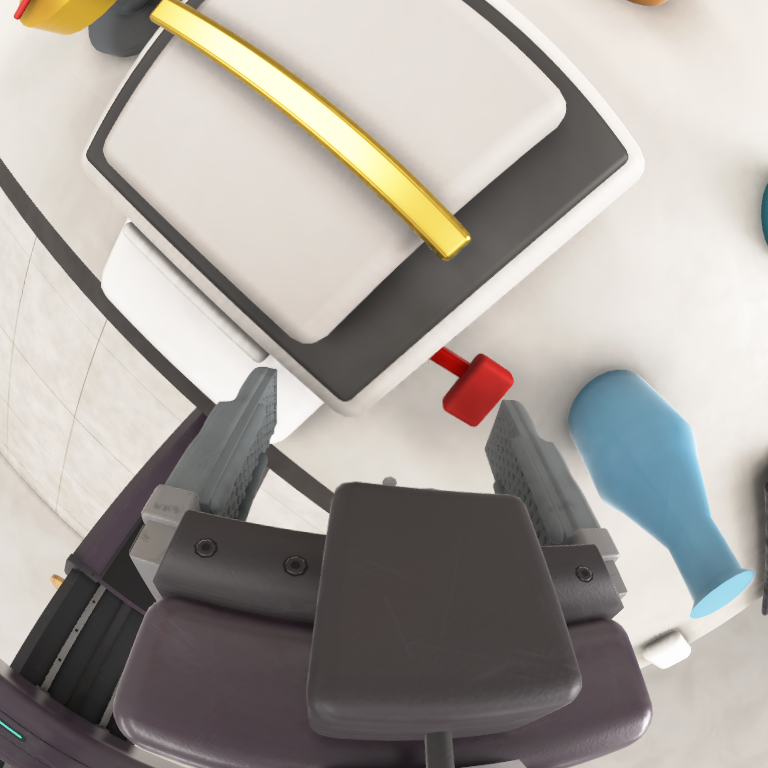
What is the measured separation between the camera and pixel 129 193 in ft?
0.351

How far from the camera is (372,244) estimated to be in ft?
0.305

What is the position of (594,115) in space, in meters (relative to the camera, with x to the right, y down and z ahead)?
(0.067, -0.085, 0.083)

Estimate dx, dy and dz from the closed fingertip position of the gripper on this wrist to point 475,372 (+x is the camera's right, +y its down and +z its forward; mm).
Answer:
(39, -17, 4)

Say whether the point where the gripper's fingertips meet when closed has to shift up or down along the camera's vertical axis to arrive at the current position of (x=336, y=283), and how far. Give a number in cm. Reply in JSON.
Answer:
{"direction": "up", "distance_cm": 3.9}

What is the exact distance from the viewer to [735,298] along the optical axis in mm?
184

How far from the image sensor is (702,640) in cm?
147.2

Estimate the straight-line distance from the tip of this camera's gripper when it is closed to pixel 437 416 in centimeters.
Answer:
10.1

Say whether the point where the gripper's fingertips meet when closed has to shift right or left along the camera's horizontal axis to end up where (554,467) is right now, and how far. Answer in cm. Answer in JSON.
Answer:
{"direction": "right", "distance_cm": 5.6}

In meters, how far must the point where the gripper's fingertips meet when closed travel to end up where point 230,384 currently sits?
0.113

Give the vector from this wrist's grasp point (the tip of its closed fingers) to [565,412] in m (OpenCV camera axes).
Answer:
(0.127, 0.008, 0.084)

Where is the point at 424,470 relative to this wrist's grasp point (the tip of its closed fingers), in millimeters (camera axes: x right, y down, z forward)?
(29, 53, 118)

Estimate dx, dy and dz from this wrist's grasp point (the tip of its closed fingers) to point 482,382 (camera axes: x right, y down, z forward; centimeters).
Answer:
(4.3, -1.3, 0.5)

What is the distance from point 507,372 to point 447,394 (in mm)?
30

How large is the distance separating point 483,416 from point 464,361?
0.028 metres

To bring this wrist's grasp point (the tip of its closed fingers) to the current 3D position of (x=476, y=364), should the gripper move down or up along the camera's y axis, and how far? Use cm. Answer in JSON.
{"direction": "up", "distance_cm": 2.1}

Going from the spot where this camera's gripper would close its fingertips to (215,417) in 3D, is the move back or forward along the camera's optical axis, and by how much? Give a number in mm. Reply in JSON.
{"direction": "back", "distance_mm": 46}

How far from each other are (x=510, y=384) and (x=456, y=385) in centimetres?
2.5

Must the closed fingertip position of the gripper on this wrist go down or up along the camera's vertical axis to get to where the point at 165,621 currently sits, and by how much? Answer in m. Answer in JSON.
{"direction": "down", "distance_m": 0.027}

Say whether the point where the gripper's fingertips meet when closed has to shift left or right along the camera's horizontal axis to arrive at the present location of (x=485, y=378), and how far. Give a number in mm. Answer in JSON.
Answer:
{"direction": "right", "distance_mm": 44}
